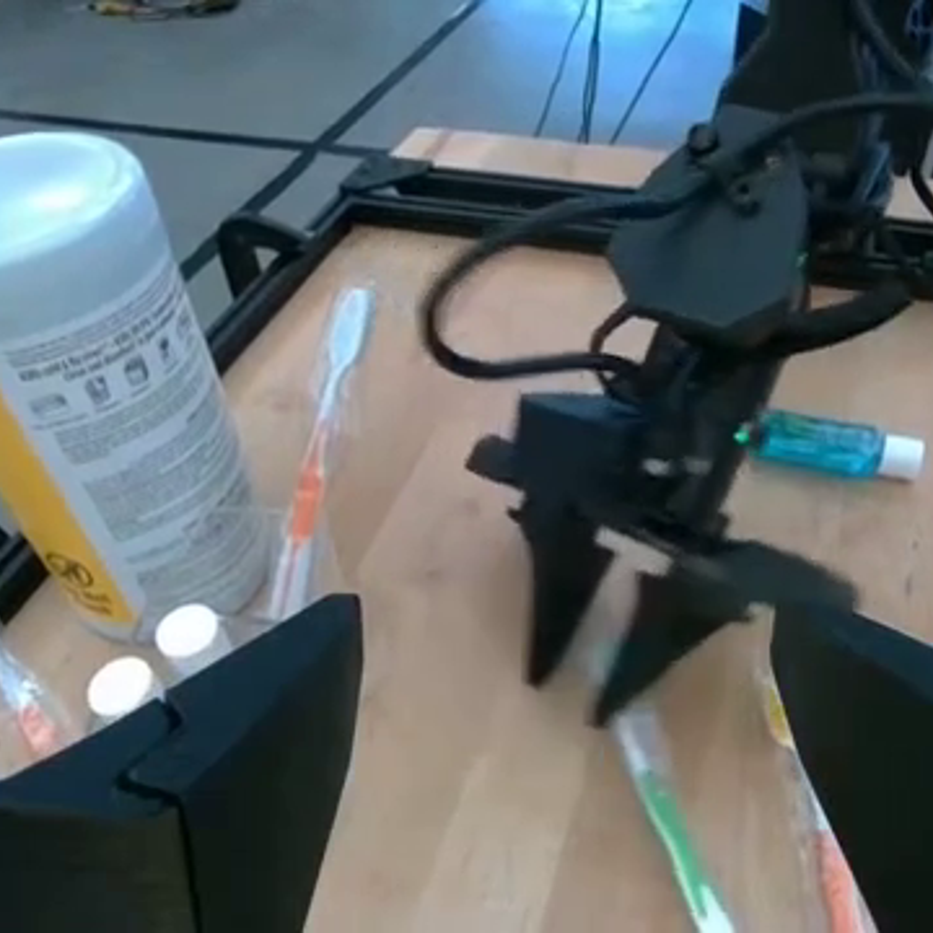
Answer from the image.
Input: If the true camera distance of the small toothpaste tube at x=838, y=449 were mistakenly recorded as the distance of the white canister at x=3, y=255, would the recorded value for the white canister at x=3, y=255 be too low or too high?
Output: too high
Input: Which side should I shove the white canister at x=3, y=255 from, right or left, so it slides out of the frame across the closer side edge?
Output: right
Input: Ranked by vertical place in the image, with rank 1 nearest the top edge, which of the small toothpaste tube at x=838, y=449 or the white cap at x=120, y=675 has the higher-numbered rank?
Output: the white cap
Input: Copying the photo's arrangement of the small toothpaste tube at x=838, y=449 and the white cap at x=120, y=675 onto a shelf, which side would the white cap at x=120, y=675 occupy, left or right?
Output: left
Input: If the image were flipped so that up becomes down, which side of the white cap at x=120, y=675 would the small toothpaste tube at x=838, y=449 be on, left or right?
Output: right
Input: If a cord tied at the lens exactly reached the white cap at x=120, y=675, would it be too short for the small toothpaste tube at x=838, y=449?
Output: yes
